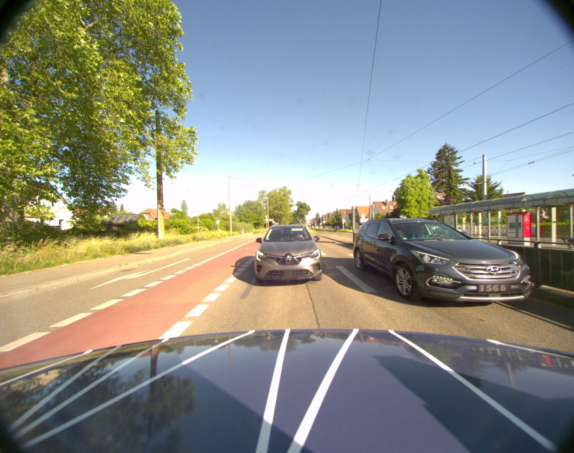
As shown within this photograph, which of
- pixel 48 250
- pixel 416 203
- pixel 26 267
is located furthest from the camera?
pixel 416 203

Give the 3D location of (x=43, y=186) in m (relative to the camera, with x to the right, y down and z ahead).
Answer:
(-9.86, -1.71, 8.12)

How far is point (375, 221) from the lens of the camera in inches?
2413

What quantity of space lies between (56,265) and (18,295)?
11.3 feet

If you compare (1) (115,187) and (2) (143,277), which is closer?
(2) (143,277)

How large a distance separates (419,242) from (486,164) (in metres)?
31.8

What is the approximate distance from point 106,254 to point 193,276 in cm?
664

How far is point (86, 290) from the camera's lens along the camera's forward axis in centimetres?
581

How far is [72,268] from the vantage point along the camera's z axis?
26.4ft

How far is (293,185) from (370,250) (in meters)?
29.0

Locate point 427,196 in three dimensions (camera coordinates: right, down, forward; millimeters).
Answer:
(27406, -6252, 39792)

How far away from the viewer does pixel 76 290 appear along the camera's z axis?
5769 mm

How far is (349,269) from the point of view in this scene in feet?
24.5

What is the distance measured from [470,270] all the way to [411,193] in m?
43.6

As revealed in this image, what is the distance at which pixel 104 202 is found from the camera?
12.7m

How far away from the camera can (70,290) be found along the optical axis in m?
5.98

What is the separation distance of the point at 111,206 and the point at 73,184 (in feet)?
15.4

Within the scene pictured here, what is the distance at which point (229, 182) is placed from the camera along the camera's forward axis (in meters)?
33.2

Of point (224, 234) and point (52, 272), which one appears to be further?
point (224, 234)

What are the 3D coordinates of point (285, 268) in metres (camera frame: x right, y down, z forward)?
(-0.07, 0.92, 4.70)

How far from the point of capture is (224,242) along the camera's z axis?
2106cm

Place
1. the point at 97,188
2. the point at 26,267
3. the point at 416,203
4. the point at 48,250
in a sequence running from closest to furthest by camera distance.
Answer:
the point at 26,267 < the point at 48,250 < the point at 97,188 < the point at 416,203

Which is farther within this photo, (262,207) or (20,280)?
(262,207)
